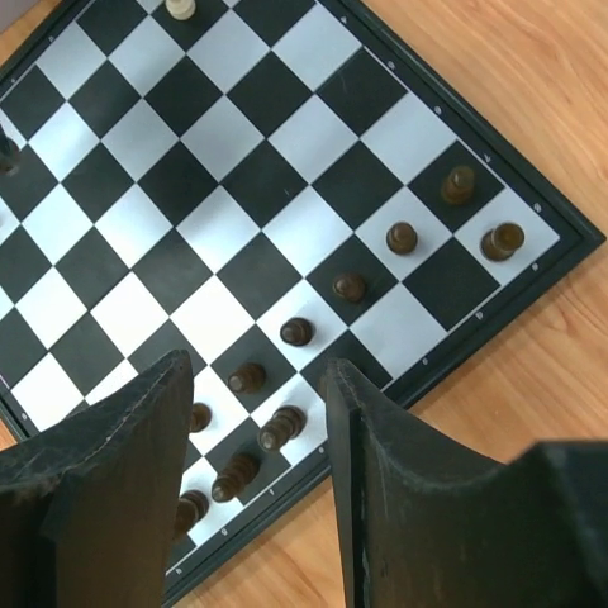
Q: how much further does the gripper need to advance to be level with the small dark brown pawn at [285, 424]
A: 4.4 cm
